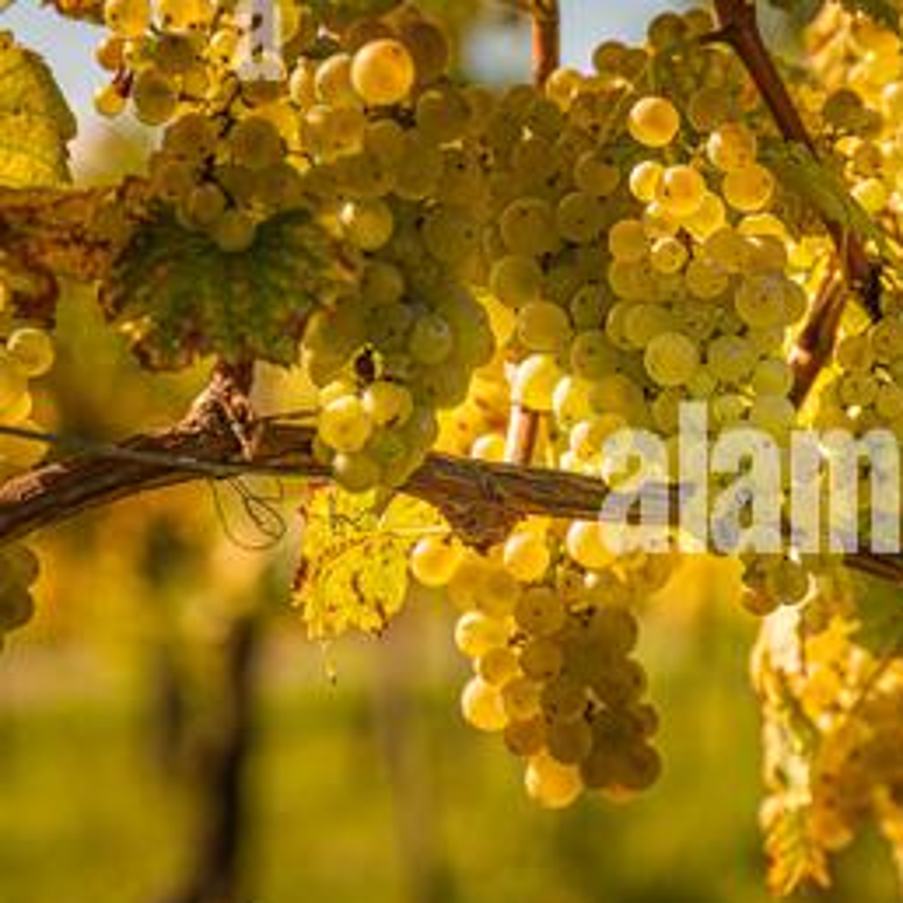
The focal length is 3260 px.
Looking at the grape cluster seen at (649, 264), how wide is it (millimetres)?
Around 84 mm, I'd say.
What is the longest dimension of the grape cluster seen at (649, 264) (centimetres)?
16.4 cm, roughly.
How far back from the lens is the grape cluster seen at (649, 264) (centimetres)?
Somewhere near 91.9 cm.
